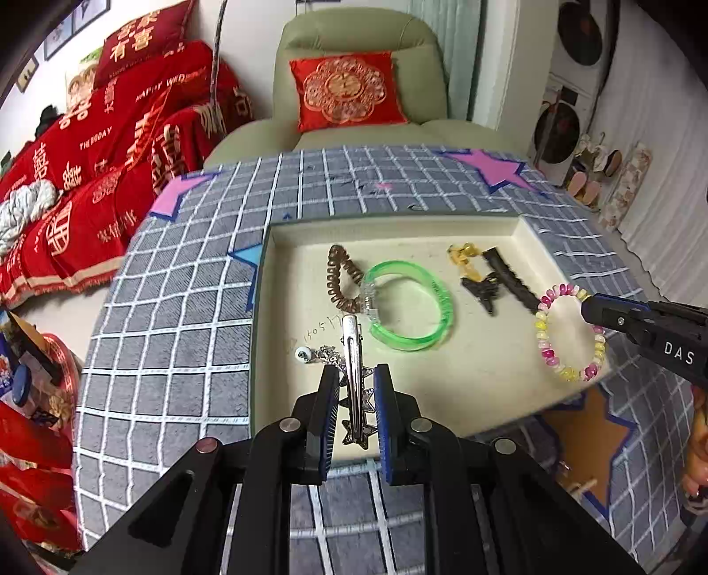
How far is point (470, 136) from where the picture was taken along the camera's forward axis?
72.6 cm

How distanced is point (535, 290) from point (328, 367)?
24.3cm

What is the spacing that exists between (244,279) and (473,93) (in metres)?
1.41

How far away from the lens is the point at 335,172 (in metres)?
0.38

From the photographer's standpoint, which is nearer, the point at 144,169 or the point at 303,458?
the point at 303,458

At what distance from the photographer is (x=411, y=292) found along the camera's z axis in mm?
236

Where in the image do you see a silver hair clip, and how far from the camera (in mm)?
(353, 350), 131 mm

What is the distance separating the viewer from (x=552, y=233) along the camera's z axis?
12.38 inches

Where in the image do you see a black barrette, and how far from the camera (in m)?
(509,277), 0.240 m

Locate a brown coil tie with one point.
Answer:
(334, 283)

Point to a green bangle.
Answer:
(438,305)

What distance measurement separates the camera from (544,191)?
1.321 ft

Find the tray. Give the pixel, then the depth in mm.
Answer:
(509,226), 283 mm

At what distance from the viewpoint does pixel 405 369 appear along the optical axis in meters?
0.19

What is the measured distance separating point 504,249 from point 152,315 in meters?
0.39

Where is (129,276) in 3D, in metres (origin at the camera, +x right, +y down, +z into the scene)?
(-0.282, -0.032, 0.250)

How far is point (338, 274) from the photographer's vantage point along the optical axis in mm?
220

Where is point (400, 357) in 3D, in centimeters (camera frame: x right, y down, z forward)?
(3.2, 4.1, 19.9)

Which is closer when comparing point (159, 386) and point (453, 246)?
point (159, 386)

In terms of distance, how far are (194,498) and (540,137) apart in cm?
184.5

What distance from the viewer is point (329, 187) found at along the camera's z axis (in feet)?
1.15

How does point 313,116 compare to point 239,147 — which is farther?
point 313,116

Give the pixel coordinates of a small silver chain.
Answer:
(321, 354)
